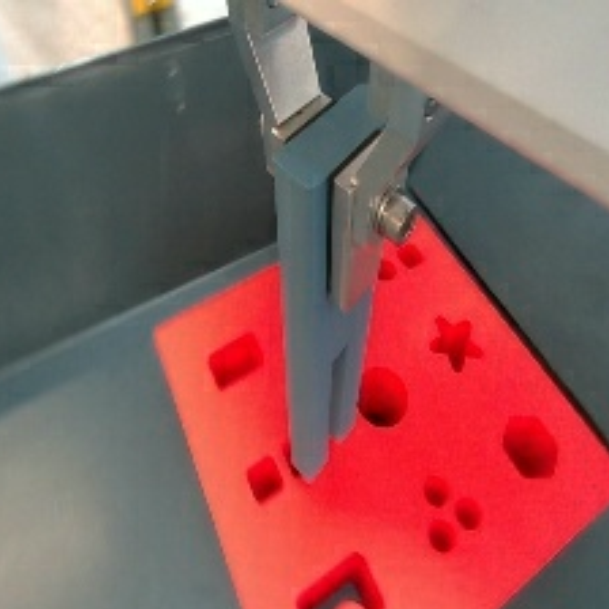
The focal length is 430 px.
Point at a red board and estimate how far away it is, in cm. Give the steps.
Location: (463, 468)
Opposite edges: (215, 521), (568, 403)
Span in the image = √((568 - 215)² + (521 - 403)²) = 372 px
Real span ≈ 23.5 cm
Distance = focal length × real span / span in the image = 430 × 23.5 / 372 = 27.2 cm
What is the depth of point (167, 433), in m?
0.326
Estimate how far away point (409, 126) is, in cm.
10.8
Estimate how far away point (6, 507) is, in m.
0.300
